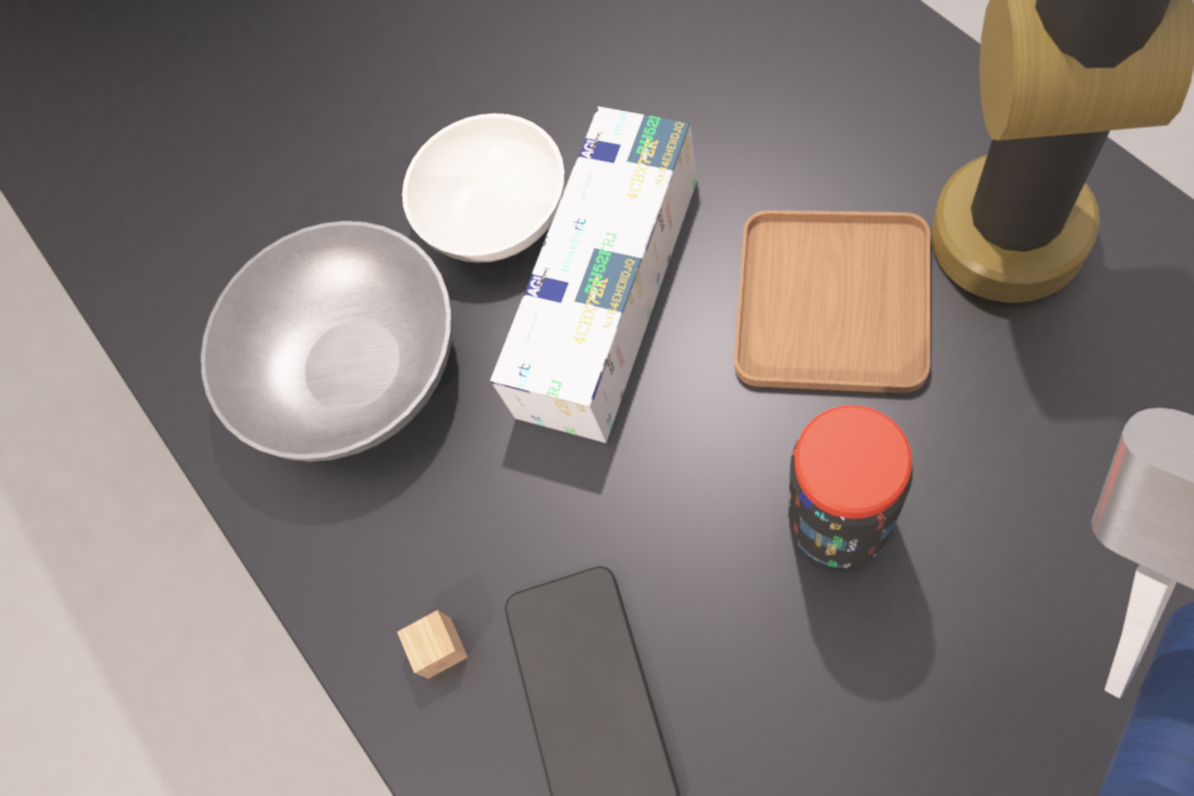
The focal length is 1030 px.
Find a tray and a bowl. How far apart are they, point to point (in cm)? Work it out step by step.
Tray: pixel (834, 301), depth: about 72.4 cm
Bowl: pixel (327, 341), depth: about 77.7 cm
Gap in the image plane: about 36.9 cm
Depth gap = 77.7 - 72.4 = 5.3 cm
Total distance = sqrt(gap in the image plane^2 + depth gap^2) = sqrt(36.9^2 + 5.3^2) = 37.3 cm
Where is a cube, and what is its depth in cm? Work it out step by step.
Position in the image: (432, 644)
Edge pixels: (419, 620), (444, 670)
Size in the image = sqrt((444 - 419)^2 + (670 - 620)^2) = 56 px
True size: about 3.6 cm
Depth = focal length * true size / size in the image = 1030 * 3.6 / 56 = 66.2 cm
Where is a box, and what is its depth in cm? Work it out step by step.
Position in the image: (598, 274)
Edge pixels: (543, 425), (650, 116)
Size in the image = sqrt((650 - 543)^2 + (425 - 116)^2) = 327 px
True size: about 22.9 cm
Depth = focal length * true size / size in the image = 1030 * 22.9 / 327 = 72.1 cm
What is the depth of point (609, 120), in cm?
72.9
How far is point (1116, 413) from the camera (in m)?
0.666
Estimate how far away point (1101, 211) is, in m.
0.720
